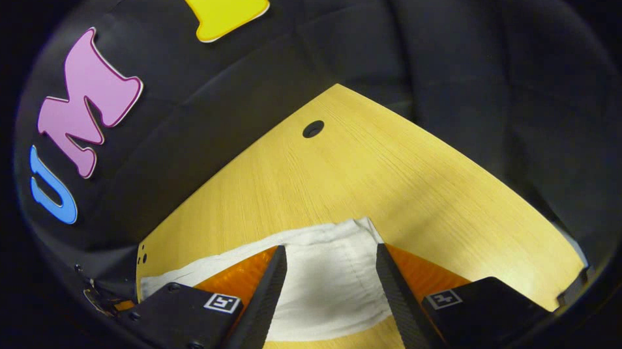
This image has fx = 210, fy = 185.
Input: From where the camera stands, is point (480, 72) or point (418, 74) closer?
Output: point (480, 72)
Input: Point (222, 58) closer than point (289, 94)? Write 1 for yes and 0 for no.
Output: 1
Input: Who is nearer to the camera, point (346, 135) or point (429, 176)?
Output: point (429, 176)
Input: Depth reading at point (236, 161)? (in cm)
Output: 53.2
